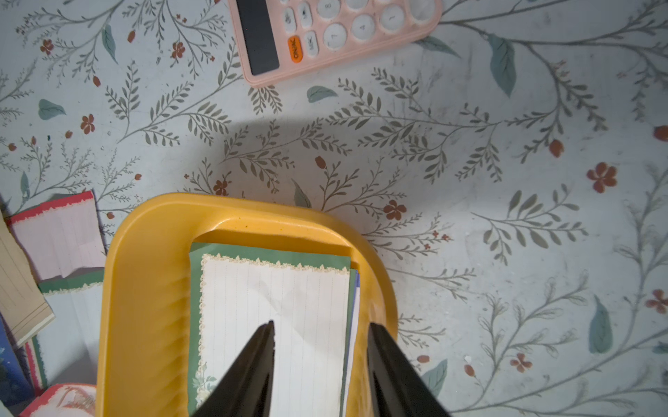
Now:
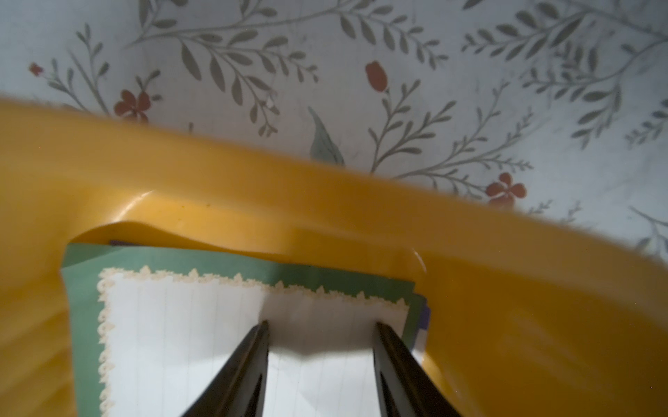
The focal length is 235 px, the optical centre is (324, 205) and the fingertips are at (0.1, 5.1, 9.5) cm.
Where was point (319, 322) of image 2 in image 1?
[300, 284]
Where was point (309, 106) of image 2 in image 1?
[291, 178]
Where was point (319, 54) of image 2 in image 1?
[294, 156]
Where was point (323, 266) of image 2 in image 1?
[300, 252]
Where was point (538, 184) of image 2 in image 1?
[411, 204]
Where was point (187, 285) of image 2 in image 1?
[235, 264]
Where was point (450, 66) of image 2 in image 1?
[353, 153]
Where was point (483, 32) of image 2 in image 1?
[366, 137]
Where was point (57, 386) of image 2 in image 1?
[184, 317]
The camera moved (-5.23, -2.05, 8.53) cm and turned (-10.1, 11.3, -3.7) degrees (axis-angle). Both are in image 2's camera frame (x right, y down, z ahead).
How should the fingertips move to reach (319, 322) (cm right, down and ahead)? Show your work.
Match in image 1: (300, 284)
Lens distortion: small
Corrected for the turn = (300, 284) rotated by (10.1, -11.3, 3.7) degrees = (250, 239)
Shift in y = 239 - 322 = -83 px
Pixels from centre = 239 - 205 = 34 px
Depth = (focal length * move down - pixels from centre * move ahead) / shift = (235 * (-2.05) - 34 * 8.53) / (-83) = (-481.75 - 290.02) / (-83) = -771.77 / (-83) = 9.3 cm
Right of the camera ~ -0.2 cm
Down from the camera ~ 4.3 cm
Offset = (right, down, depth) - fingertips = (-0.2, 4.3, 9.3) - (0.1, 5.1, 9.5) = (-0.3, -0.8, -0.2) cm
Is that point where the fingertips would close? yes
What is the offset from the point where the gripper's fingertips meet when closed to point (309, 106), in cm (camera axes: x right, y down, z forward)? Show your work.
Match in image 1: (291, 178)
Lens distortion: small
Corrected for the turn = (291, 178) rotated by (10.1, -11.3, 3.7) degrees = (243, 128)
Shift in x = 243 - 309 = -66 px
Pixels from centre = 243 - 324 = -81 px
Depth = (focal length * move right - pixels from centre * move ahead) / shift = (235 * (-5.23) - (-81) * 8.53) / (-66) = (-1229.05 - (-690.93)) / (-66) = -538.12 / (-66) = 8.2 cm
Right of the camera ~ -0.5 cm
Down from the camera ~ -3.2 cm
Offset = (right, down, depth) - fingertips = (-0.5, -3.2, 8.2) - (0.1, 5.1, 9.5) = (-0.6, -8.3, -1.3) cm
Is that point where the fingertips would close? no
